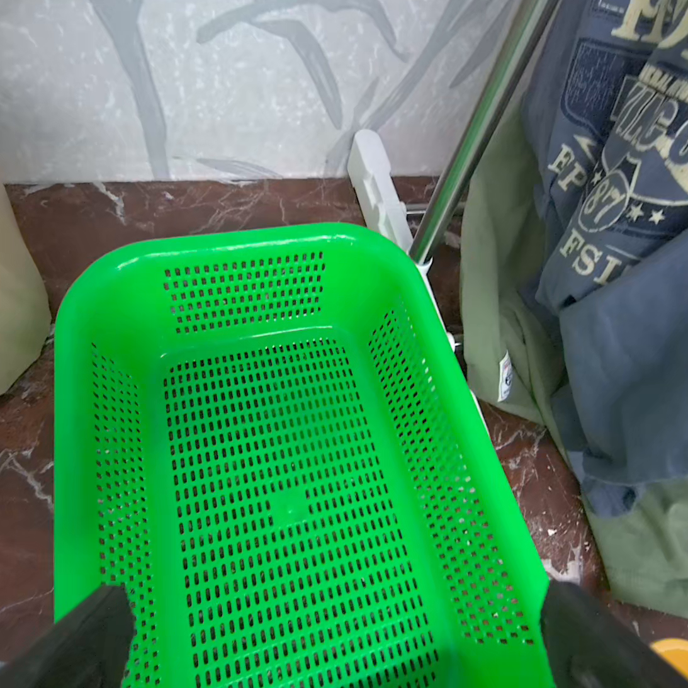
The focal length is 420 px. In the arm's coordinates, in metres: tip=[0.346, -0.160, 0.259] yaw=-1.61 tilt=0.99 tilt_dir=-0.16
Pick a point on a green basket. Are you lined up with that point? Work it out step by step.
Green basket: at (284, 493)
Spot straight below the gripper: (276, 617)
Error right in the picture ~ 0.002 m
Error up in the picture ~ 0.082 m
Picture right, in the arm's axes = (cos(yaw), sin(yaw)) = (cos(-1.61), sin(-1.61)) = (-0.039, -0.999)
Picture up, in the arm's axes = (-sin(yaw), cos(yaw)) = (0.999, -0.039)
Move = error right * picture right + error up * picture up = 0.002 * (-0.039, -0.999) + 0.082 * (0.999, -0.039) = (0.082, -0.005) m
Target = tip + move = (0.346, -0.160) + (0.082, -0.005) = (0.428, -0.165) m
Length of the move = sqrt(0.082**2 + (-0.005)**2) = 0.082 m
Lined up (within 0.02 m)? 0.082 >= 0.02, so no
